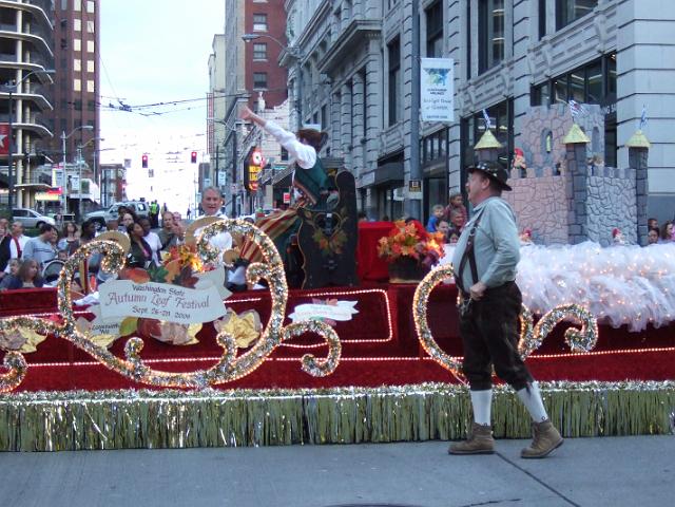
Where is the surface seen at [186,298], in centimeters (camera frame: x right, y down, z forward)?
(-104, 31, 673)

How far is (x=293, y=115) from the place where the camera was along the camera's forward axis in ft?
198

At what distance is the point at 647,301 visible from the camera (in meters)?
6.95

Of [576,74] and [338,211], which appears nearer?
[338,211]

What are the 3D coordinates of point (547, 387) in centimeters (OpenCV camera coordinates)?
(146, 93, 683)

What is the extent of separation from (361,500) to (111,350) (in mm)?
2409

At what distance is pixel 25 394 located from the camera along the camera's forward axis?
6543 millimetres

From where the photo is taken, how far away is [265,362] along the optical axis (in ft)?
22.6

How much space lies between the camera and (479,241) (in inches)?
239

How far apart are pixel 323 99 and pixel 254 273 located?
156 feet

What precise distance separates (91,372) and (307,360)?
1.51 m

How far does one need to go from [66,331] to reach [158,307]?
0.65m

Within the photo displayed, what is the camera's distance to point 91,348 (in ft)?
22.1

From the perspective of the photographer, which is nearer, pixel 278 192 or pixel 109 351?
pixel 109 351

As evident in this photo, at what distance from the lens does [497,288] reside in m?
6.03

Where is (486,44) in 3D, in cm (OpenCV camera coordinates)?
(424, -592, 2794)

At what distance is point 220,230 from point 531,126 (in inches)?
313

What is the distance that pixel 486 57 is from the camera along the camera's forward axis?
2797 cm

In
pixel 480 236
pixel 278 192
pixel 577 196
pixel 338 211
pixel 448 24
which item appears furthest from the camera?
pixel 278 192

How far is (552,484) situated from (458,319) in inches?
68.9

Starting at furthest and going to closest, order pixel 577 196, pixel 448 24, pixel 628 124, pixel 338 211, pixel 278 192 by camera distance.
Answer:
pixel 278 192 > pixel 448 24 > pixel 628 124 > pixel 577 196 > pixel 338 211

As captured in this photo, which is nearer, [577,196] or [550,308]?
[550,308]

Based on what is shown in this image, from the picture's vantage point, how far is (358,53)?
44.0 metres
